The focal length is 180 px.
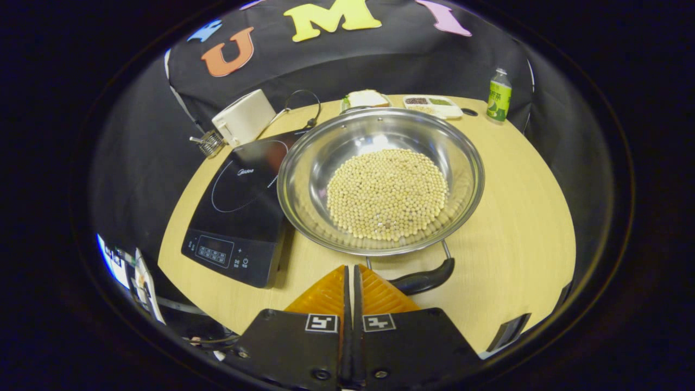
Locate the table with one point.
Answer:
(521,206)

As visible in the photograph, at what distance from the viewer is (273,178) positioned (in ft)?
0.87

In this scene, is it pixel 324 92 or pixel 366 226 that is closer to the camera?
pixel 366 226

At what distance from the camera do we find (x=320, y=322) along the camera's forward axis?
0.198ft

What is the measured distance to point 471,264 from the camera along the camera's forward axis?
16.9 cm

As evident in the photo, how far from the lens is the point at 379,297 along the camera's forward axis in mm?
92

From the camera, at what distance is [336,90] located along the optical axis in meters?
0.60

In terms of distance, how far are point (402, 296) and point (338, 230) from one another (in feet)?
0.46

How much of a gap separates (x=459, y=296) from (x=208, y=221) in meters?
0.40

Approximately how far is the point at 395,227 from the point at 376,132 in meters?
0.19

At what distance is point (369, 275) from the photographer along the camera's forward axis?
0.394 ft

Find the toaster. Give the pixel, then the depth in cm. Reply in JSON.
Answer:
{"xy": [243, 117], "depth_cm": 40.8}

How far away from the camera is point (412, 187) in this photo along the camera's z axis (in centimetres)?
23.8

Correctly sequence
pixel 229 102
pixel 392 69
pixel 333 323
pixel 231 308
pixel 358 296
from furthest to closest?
pixel 229 102 > pixel 392 69 > pixel 231 308 > pixel 358 296 > pixel 333 323

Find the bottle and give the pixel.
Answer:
(499, 98)

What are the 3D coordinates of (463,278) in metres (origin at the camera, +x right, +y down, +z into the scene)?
(0.143, 0.111, 0.162)

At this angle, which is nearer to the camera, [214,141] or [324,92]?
[214,141]

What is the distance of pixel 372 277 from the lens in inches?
4.57

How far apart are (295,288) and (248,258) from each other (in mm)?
79

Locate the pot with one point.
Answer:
(380, 179)

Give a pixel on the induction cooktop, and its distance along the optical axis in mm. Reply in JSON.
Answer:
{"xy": [239, 201], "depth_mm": 245}

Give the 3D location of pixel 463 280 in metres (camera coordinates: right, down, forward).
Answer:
(0.142, 0.114, 0.160)
